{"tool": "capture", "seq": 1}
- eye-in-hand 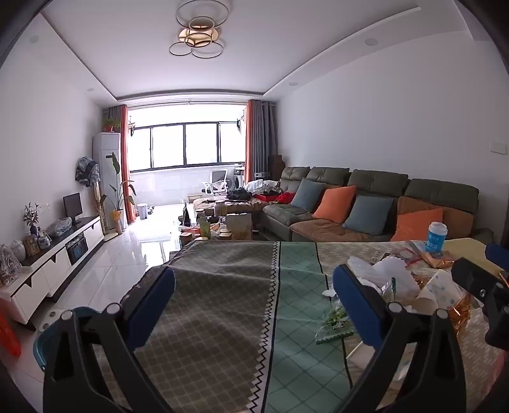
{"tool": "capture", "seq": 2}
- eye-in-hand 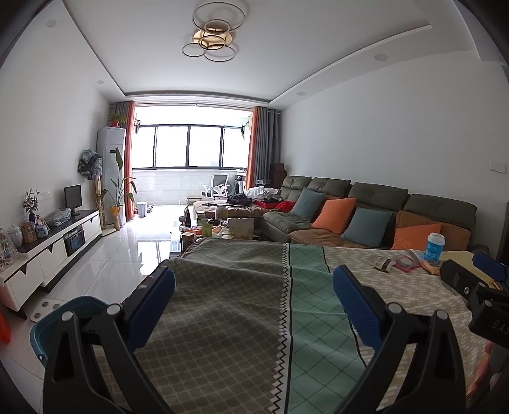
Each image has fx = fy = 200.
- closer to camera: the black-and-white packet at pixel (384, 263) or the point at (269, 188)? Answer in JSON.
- {"estimate": "black-and-white packet at pixel (384, 263)"}
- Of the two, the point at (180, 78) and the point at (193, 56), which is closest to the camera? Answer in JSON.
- {"estimate": "point at (193, 56)"}
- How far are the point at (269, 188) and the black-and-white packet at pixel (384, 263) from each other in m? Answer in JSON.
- {"estimate_m": 2.84}
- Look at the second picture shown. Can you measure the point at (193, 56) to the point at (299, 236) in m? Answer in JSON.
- {"estimate_m": 2.32}
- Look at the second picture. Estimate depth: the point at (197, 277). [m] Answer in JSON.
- {"estimate_m": 0.30}
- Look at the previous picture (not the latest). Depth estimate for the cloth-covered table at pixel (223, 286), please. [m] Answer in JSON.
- {"estimate_m": 0.29}
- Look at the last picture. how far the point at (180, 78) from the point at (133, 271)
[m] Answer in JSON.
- {"estimate_m": 2.74}
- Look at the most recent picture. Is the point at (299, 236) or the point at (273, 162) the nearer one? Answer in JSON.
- {"estimate": "point at (299, 236)"}
